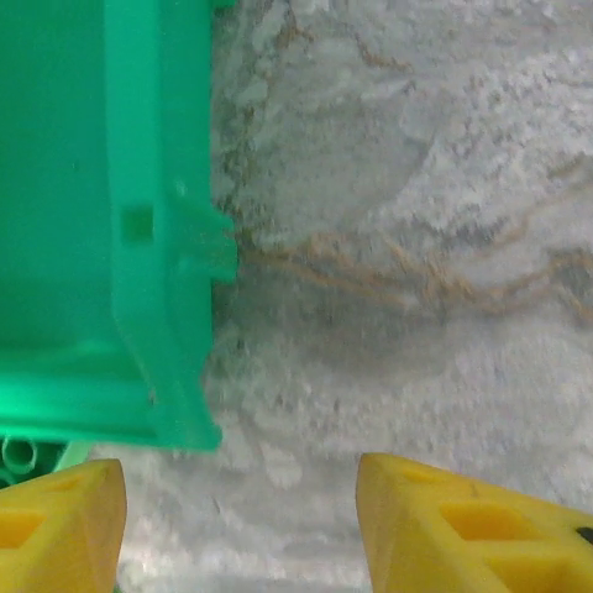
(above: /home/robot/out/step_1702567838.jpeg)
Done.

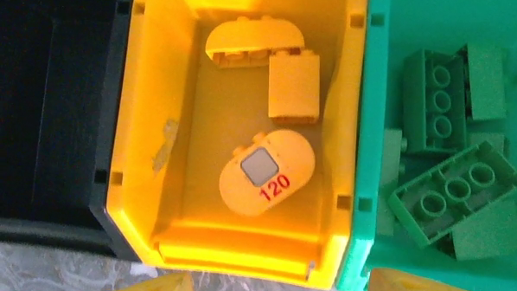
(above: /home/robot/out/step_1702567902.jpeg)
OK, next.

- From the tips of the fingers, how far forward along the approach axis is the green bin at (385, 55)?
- ~9.8 cm.
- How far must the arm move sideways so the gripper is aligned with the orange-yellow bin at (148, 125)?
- Left by 7.2 cm.
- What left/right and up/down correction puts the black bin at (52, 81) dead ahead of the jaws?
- Left by 17.6 cm, up by 1.5 cm.
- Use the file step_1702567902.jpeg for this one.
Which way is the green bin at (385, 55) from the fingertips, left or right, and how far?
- Right by 5.1 cm.
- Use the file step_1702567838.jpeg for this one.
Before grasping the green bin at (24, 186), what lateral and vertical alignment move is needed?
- Left by 7.7 cm, up by 3.4 cm.
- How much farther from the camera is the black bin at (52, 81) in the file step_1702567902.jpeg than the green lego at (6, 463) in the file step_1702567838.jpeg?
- 10.2 cm.
